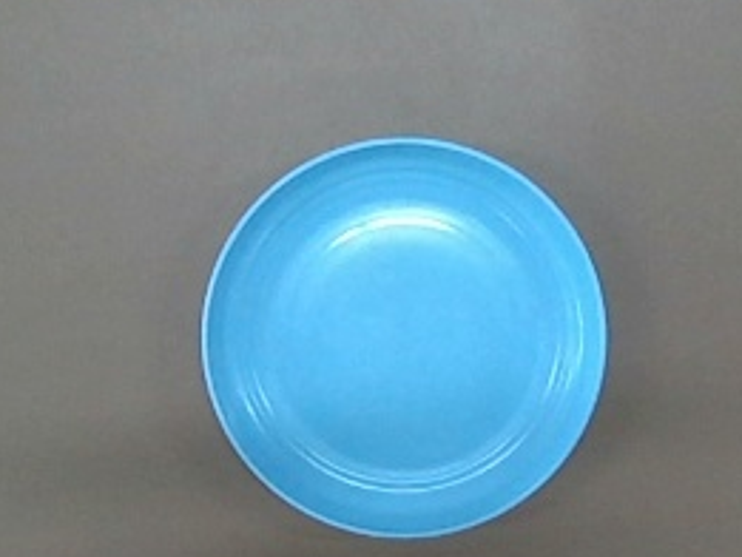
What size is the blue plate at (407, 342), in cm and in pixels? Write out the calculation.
True span ≈ 19.8 cm
Edges: (200, 339), (606, 339)
Span in the image = 606 - 200 = 406 px
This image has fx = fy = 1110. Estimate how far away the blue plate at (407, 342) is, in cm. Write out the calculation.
Distance = focal length × true span / span in the image = 1110 × 19.8 / 406 = 54.1 cm
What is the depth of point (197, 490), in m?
0.566
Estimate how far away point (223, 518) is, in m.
0.568
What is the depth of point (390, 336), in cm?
55.7
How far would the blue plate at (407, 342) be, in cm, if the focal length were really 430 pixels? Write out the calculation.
Distance = focal length × true span / span in the image = 430 × 19.8 / 406 = 21.0 cm
